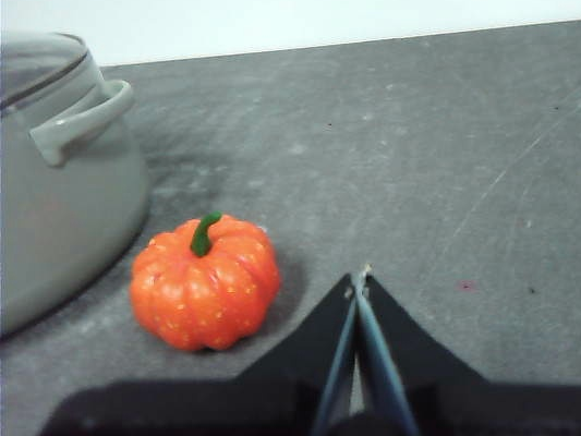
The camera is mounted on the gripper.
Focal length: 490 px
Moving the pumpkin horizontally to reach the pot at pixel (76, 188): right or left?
left
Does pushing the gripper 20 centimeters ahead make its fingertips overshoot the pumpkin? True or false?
True.
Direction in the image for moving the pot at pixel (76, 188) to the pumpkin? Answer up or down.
down
